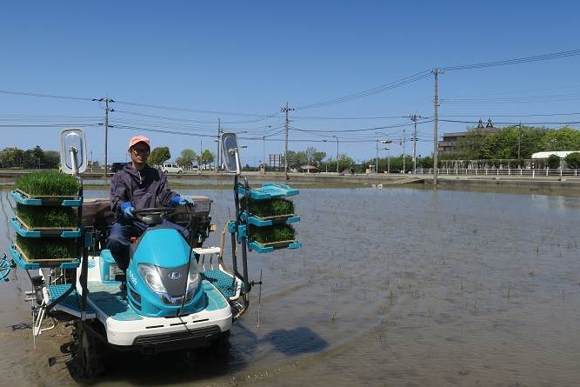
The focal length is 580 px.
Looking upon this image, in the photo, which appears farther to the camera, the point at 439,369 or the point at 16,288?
the point at 16,288

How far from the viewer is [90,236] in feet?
19.0

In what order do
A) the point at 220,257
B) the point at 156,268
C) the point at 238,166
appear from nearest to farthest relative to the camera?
the point at 156,268 < the point at 238,166 < the point at 220,257

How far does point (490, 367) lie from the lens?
242 inches

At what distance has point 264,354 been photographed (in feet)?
21.3

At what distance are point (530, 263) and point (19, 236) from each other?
997 centimetres

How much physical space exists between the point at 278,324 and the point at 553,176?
5557cm

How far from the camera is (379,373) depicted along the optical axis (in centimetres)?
600

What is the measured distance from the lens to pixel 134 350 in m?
5.17

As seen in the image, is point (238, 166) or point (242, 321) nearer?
point (238, 166)

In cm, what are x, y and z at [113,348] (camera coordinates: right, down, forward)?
(-156, 137, 516)

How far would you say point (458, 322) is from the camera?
784 centimetres

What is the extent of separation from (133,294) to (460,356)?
362cm

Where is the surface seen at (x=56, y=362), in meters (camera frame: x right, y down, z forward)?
(-2.43, 1.75, 6.08)

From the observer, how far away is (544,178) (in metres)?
52.1

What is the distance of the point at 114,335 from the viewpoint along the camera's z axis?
16.4ft

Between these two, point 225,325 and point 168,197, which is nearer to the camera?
point 225,325

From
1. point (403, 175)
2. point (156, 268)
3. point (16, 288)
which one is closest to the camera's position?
point (156, 268)

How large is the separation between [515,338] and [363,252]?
6.49m

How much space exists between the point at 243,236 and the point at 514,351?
131 inches

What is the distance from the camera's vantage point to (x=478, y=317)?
804 cm

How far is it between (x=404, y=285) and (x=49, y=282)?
571cm

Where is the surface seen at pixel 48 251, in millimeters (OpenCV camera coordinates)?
(-2330, 561, 5612)
